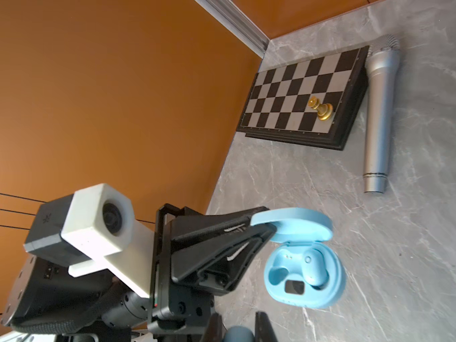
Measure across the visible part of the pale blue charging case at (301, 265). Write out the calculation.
Actual span ≈ 6.0 cm
Edges: (288, 208), (312, 307)
Apparent span = √((312 − 288)² + (307 − 208)²) = 102 px
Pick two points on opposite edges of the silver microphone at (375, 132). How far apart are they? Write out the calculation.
Actual span ≈ 22.8 cm
Edges: (369, 192), (385, 35)
Apparent span = √((385 − 369)² + (192 − 35)²) = 158 px
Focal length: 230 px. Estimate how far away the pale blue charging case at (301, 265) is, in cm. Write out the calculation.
Depth = focal length × actual span ÷ apparent span = 230 × 6.0 ÷ 102 = 13.5 cm
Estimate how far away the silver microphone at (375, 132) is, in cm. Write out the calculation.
Depth = focal length × actual span ÷ apparent span = 230 × 22.8 ÷ 158 = 33.2 cm
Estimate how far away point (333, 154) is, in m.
0.416
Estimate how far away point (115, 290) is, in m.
0.214
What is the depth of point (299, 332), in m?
0.385
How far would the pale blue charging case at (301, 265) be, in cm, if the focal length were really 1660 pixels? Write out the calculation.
Depth = focal length × actual span ÷ apparent span = 1660 × 6.0 ÷ 102 = 97.6 cm
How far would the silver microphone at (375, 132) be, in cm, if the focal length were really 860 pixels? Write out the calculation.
Depth = focal length × actual span ÷ apparent span = 860 × 22.8 ÷ 158 = 124.1 cm
